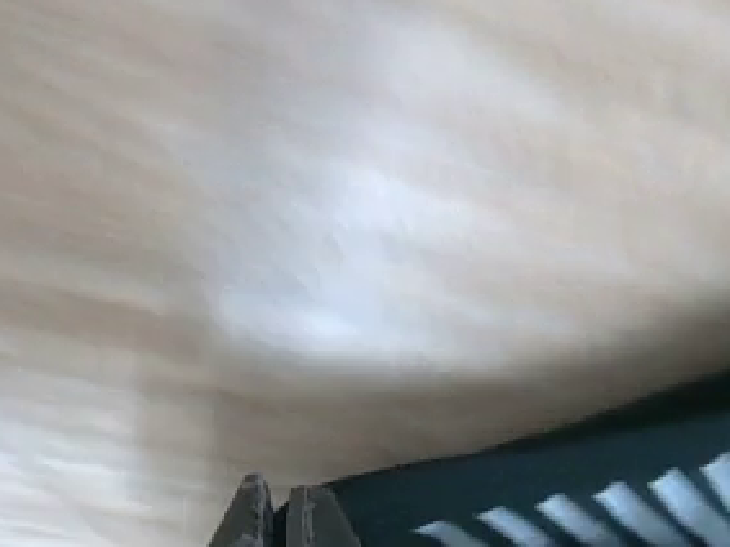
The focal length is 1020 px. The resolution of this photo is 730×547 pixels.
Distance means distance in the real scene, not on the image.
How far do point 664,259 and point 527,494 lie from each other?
51 millimetres

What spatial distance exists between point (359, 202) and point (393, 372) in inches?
1.30

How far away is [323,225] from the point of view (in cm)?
16.8

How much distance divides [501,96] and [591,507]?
8.1 cm

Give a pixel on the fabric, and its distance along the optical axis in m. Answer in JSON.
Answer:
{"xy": [720, 527], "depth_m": 0.208}

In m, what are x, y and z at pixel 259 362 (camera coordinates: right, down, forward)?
(-0.018, 0.015, 0.173)

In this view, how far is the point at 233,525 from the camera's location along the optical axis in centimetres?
11.8

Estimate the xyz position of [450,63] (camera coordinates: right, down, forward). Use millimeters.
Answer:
(13, -33, 166)

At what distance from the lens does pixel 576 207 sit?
7.21 inches

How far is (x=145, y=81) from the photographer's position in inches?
5.94

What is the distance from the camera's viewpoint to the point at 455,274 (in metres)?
0.180

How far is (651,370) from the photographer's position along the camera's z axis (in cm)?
20.2

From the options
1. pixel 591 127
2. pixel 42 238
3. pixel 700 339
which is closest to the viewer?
pixel 42 238

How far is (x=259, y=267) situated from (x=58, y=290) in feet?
0.107

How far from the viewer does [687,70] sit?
181 millimetres

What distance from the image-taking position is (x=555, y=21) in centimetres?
16.9

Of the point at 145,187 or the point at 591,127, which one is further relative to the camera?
the point at 591,127

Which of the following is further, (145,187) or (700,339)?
(700,339)
